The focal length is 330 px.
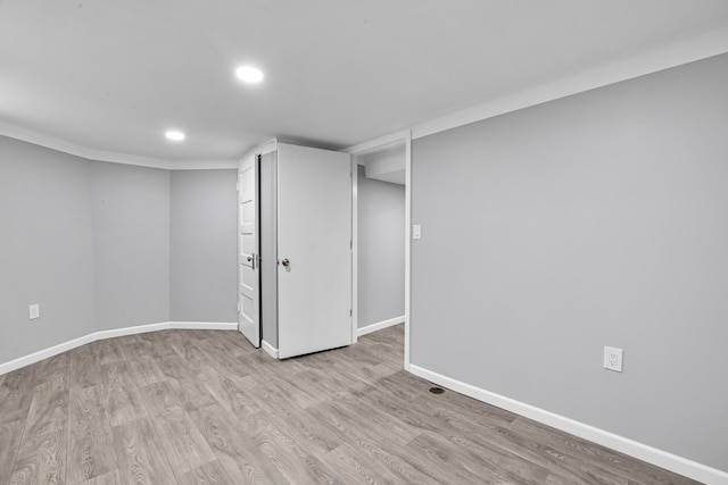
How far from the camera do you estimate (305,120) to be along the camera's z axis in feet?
9.12

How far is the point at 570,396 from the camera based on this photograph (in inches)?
80.8

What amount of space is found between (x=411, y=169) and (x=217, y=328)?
10.5ft

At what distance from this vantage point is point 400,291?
4.56 m

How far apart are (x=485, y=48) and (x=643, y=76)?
35.3 inches

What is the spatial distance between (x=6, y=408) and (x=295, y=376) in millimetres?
1992

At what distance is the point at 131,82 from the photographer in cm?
204

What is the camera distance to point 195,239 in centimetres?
428

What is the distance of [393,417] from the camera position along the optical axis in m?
2.25

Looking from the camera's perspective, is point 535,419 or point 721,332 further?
point 535,419

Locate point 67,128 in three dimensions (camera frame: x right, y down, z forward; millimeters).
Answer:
(-2639, -1013, 2975)

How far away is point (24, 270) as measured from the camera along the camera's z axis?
3092 mm

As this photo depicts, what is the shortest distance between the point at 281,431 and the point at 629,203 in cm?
244

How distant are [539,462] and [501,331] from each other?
799mm

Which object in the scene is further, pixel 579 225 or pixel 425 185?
pixel 425 185

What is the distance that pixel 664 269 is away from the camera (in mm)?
1747

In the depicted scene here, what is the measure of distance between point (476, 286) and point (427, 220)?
0.68m

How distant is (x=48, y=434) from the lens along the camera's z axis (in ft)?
6.70

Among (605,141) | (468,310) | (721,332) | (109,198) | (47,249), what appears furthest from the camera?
(109,198)

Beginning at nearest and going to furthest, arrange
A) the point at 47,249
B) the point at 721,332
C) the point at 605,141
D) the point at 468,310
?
1. the point at 721,332
2. the point at 605,141
3. the point at 468,310
4. the point at 47,249

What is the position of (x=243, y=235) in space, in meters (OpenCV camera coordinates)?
(-1.45, -0.08, 4.05)

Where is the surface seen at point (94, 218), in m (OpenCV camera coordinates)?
(-3.06, -0.27, 3.80)

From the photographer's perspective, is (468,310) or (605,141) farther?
(468,310)
